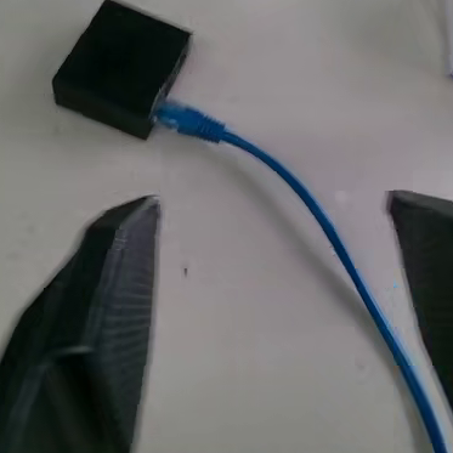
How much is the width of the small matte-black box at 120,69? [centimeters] 4.5 centimeters.
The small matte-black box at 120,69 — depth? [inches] 8.4 inches.
